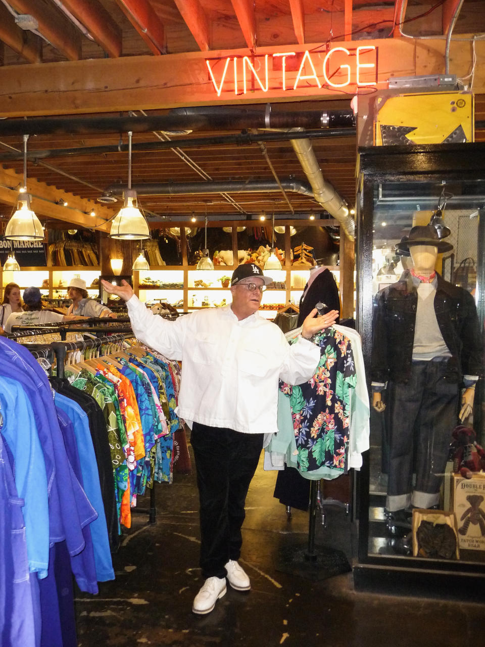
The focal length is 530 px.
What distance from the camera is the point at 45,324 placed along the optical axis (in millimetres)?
5062

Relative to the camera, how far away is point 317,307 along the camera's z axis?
2992mm

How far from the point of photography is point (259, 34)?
3.97 m

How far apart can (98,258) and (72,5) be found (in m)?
9.49

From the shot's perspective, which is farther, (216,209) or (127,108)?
(216,209)

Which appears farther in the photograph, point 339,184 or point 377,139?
point 339,184

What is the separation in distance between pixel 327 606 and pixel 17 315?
4521mm

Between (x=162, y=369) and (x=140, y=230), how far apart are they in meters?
1.66

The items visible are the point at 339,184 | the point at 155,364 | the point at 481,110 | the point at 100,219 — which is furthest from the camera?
the point at 100,219

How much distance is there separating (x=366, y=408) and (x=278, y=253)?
8.46m

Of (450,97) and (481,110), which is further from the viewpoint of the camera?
(481,110)

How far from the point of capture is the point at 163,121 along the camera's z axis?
14.1 feet

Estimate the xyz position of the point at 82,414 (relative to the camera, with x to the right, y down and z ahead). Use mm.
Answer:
(-668, 379, 2213)

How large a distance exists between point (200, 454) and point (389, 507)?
1.33 metres

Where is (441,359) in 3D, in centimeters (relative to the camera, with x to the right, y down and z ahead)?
(121, 22, 321)

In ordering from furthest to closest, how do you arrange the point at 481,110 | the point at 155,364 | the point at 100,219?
the point at 100,219 > the point at 481,110 > the point at 155,364

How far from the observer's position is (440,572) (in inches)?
117

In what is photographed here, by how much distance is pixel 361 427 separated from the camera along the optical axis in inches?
119

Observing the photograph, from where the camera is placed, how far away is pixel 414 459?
3307 mm

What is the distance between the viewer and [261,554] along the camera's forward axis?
341 centimetres

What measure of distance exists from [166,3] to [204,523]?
3469 millimetres

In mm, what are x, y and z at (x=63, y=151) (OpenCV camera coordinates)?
(-2015, -1930, 5957)

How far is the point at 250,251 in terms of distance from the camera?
11898mm
